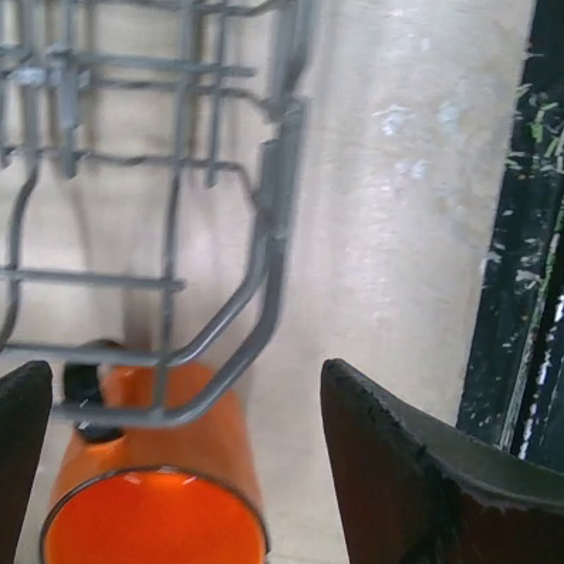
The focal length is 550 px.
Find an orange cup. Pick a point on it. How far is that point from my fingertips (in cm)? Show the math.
Where the fingertips would meet: pixel (185, 373), depth ~ 14.8 cm
Orange cup: pixel (154, 532), depth ~ 25.9 cm
Forward = object depth - fingertip depth = 25.9 - 14.8 = 11.1 cm
Right of the fingertips ~ -2.1 cm
Down from the fingertips ~ 9.4 cm
Straight-line distance = sqrt(forward**2 + right**2 + down**2) = sqrt(11.1**2 + (-2.1)**2 + 9.4**2) = 14.7 cm
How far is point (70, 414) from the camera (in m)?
0.19
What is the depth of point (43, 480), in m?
0.30
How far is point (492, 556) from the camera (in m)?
0.06
